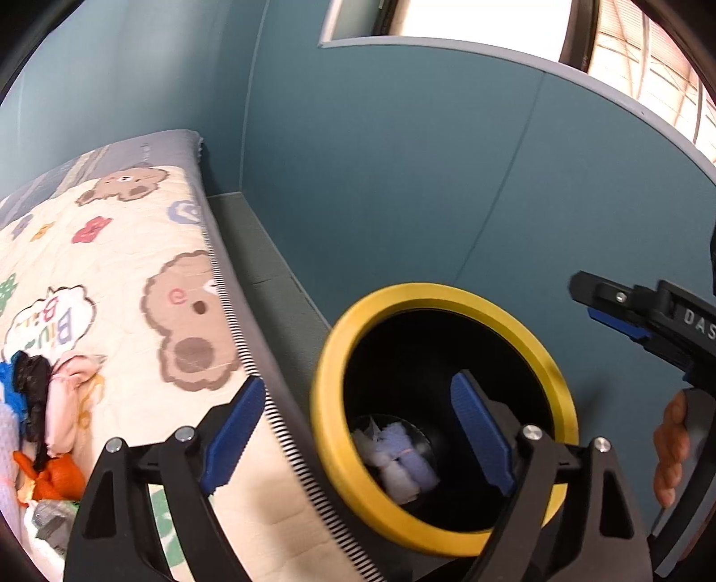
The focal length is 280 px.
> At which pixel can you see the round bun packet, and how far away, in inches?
Not visible
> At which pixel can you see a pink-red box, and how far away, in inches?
Not in this picture
> What is the depth value of the teal wall @ x=425, y=178 (inches)?
17.8
